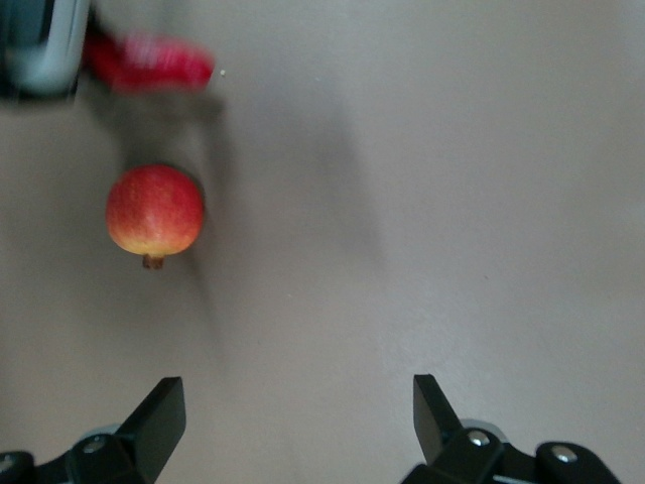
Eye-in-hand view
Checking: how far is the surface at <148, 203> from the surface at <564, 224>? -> Straight line: 343 mm.
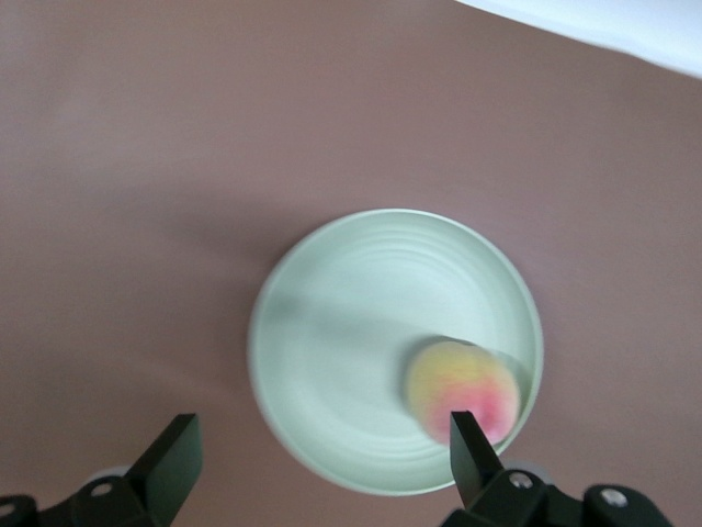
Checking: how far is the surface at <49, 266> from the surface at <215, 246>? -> Straight line: 150 mm.
